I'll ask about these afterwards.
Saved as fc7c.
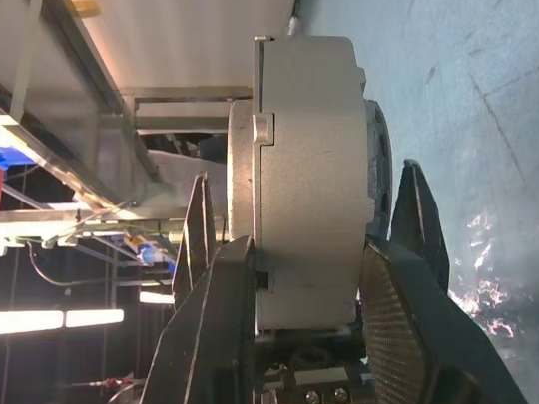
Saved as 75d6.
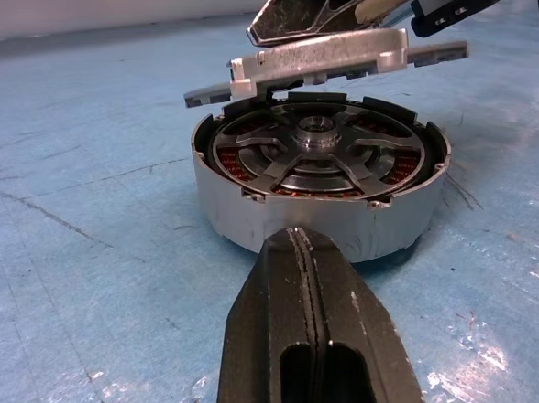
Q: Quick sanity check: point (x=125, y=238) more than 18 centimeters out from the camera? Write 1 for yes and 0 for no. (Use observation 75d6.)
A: 0
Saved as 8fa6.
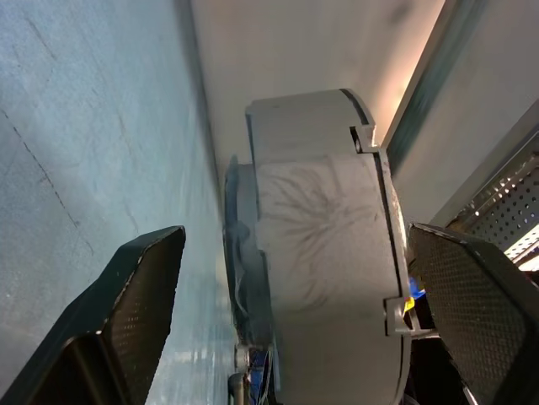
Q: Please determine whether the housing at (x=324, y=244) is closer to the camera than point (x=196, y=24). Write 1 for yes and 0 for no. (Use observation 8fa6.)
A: 1
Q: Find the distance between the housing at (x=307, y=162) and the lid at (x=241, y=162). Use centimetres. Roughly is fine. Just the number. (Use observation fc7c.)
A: 2
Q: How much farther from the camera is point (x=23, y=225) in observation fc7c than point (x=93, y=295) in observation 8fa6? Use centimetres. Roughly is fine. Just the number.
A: 80
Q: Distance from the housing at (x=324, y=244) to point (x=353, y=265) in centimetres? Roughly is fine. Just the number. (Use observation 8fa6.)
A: 1
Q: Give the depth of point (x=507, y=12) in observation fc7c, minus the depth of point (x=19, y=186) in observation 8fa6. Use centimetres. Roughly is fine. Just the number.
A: 6
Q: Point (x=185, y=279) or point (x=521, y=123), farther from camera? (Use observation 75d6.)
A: point (x=521, y=123)
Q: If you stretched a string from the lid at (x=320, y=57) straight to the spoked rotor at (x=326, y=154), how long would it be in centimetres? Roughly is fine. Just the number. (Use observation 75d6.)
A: 4
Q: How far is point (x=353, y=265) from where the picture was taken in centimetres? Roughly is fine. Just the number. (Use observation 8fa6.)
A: 8
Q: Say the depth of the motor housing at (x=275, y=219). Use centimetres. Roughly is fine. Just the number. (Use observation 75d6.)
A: 11
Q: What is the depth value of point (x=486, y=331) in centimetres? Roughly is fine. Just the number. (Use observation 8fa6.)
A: 7
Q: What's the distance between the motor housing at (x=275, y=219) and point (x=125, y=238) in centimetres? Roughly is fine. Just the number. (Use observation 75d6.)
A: 7
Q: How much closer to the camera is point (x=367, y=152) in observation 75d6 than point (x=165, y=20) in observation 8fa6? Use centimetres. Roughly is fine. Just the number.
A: 25
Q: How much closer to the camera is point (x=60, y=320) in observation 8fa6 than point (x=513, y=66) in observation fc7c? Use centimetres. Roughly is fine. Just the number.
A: 12
